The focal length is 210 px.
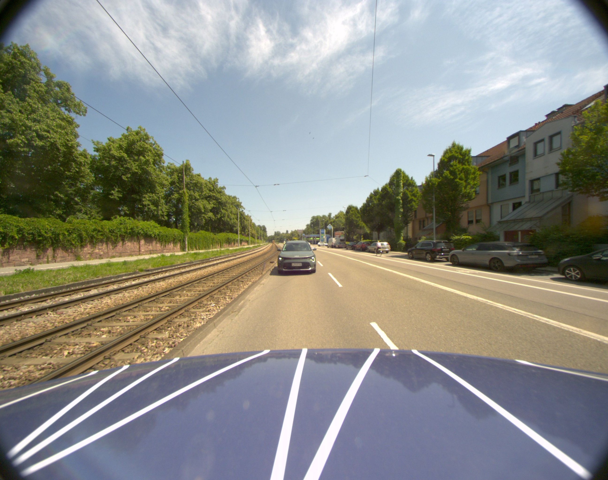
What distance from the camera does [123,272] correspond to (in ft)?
33.2

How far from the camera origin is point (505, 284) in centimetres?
813

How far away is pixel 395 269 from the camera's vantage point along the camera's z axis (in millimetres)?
11986

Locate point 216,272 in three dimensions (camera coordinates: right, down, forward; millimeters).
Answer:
(-5118, 1714, 12290)

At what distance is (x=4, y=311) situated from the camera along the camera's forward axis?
5181 millimetres

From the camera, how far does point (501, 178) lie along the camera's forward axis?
1984 cm

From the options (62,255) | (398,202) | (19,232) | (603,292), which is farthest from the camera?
(398,202)

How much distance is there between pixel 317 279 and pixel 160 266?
9839 millimetres

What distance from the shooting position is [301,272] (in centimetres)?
944

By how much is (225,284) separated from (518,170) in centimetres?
2419

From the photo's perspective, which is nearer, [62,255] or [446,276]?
[446,276]

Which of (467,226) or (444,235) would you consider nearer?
(444,235)

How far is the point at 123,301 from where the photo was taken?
20.0 feet

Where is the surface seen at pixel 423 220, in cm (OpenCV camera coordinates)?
(1866, -343, 3382)

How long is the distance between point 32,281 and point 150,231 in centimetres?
1562

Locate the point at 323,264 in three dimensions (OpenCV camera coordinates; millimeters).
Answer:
(1291, 1526, 14745)

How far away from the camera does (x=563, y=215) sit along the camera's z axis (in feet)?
53.4

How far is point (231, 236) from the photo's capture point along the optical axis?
160ft

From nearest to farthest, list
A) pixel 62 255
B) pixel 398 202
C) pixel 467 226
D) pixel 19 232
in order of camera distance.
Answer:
pixel 19 232
pixel 62 255
pixel 467 226
pixel 398 202

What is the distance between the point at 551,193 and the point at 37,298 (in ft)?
88.6

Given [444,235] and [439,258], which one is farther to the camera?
[444,235]

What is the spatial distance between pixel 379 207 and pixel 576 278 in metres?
24.9

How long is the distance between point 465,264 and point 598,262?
5822mm
